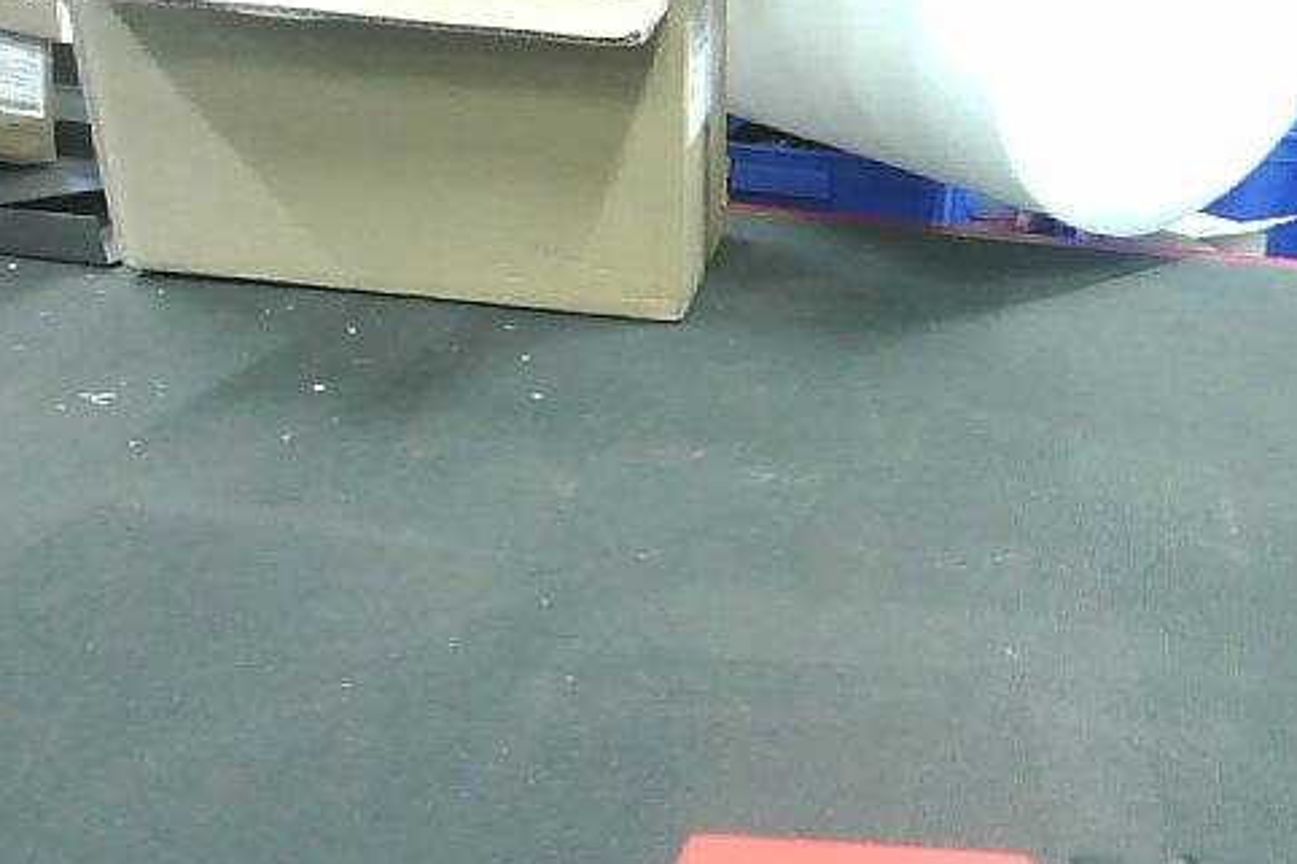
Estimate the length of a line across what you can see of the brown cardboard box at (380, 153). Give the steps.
Physical size ≈ 48.0 cm
Endpoints: (98, 153), (725, 153)
Size in pixels = 725 − 98 = 627 px
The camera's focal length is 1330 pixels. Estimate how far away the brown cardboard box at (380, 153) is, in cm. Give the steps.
Depth = focal length × physical size ÷ size in pixels = 1330 × 48.0 ÷ 627 = 101.8 cm
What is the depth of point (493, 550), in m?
0.74
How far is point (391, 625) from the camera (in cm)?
67.0
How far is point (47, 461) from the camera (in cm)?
80.0
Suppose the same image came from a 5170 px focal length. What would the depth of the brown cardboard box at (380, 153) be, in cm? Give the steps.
Depth = focal length × physical size ÷ size in pixels = 5170 × 48.0 ÷ 627 = 395.8 cm
